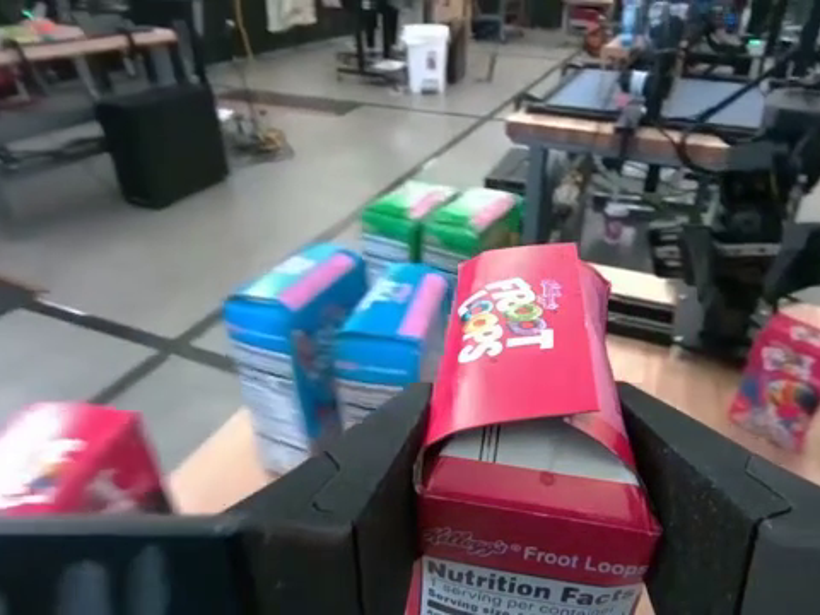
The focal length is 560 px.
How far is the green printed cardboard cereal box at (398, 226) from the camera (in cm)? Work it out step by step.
True span: about 4.2 cm
Opposite edges: (367, 210), (421, 239)
Apparent span = sqrt((421 - 367)^2 + (239 - 210)^2) = 61 px
Depth = focal length * true span / apparent span = 560 * 4.2 / 61 = 38.6 cm
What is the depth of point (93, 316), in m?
2.198
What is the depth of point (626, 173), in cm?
307.9
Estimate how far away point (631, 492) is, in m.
0.080
